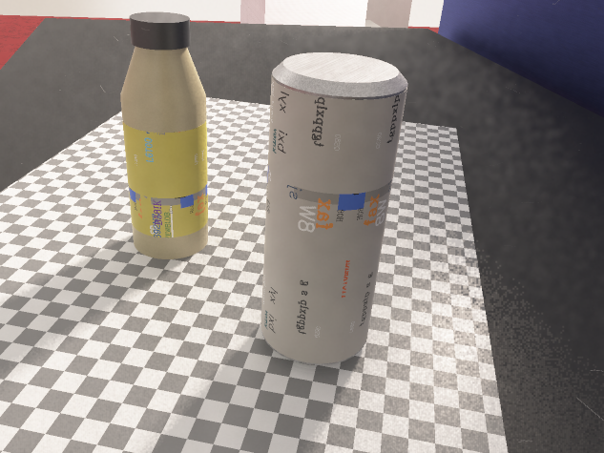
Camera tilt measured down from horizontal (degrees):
30
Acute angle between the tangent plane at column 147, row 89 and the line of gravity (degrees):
20
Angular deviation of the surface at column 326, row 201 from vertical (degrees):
0
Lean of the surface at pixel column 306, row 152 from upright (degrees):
0
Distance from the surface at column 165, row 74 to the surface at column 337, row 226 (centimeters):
12.9
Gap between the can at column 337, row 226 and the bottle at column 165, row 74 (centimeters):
7.1
